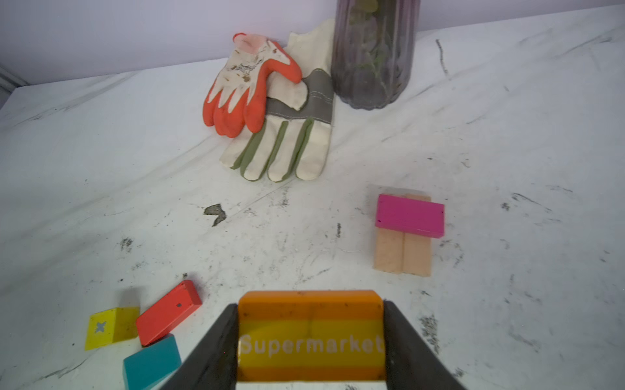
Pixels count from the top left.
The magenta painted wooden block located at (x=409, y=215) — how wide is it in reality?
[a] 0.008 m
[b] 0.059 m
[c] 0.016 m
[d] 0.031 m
d
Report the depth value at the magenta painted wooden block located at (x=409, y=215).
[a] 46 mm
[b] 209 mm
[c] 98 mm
b
